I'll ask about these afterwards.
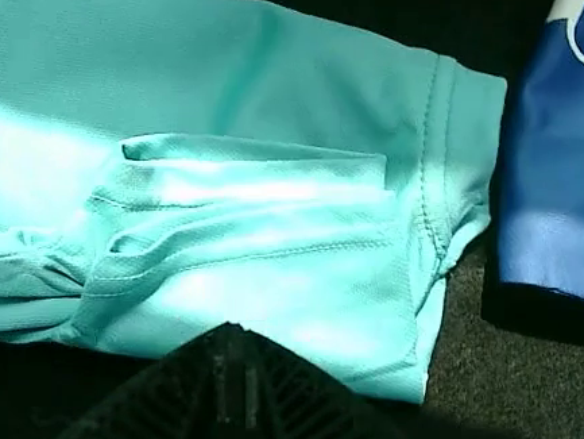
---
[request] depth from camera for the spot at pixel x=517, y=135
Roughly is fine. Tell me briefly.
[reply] 9 inches or so.
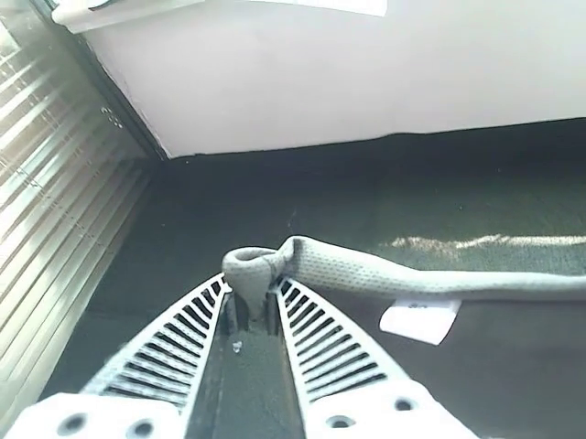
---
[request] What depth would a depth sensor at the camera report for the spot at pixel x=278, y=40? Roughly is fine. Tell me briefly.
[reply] Roughly 22 inches from the viewpoint.
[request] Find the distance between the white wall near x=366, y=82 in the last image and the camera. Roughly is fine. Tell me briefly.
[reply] 23 inches.
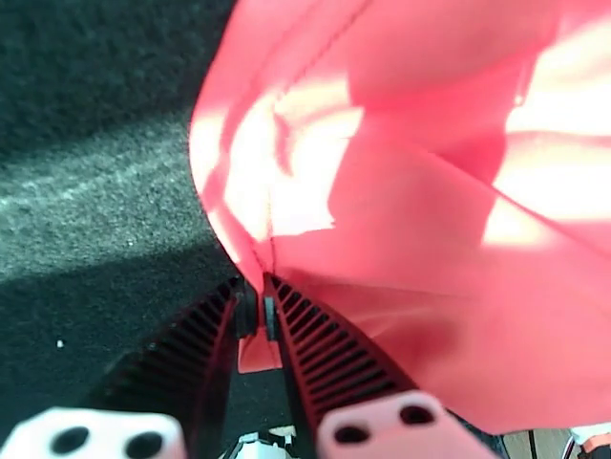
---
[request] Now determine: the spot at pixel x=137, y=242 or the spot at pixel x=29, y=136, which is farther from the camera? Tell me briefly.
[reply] the spot at pixel x=137, y=242
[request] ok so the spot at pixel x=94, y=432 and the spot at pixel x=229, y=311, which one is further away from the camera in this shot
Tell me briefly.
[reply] Probably the spot at pixel x=229, y=311.
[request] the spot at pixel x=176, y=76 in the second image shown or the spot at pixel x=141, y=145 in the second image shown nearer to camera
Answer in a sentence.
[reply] The spot at pixel x=176, y=76 in the second image shown is closer.
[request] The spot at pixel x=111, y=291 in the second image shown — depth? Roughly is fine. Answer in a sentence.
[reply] It's roughly 24 inches from the lens.
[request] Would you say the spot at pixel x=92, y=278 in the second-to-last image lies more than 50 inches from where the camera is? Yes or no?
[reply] no
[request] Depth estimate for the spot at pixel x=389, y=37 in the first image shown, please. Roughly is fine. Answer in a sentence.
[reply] It's 10 inches away.
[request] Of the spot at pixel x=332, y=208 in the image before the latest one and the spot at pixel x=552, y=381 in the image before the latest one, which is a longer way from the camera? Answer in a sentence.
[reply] The spot at pixel x=332, y=208 in the image before the latest one is more distant.
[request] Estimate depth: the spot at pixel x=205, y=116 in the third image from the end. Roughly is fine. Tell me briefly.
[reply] Looks like 10 inches.
